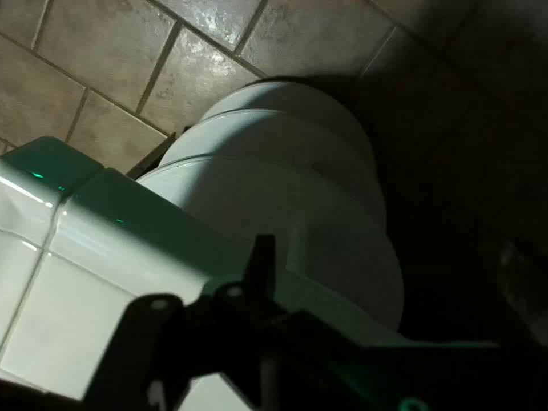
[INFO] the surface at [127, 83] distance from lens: 121.4 cm
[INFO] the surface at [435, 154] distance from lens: 117.7 cm
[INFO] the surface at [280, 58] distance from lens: 112.2 cm
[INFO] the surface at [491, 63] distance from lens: 104.9 cm
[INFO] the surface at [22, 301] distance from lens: 34.8 cm
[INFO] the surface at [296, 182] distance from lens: 62.3 cm
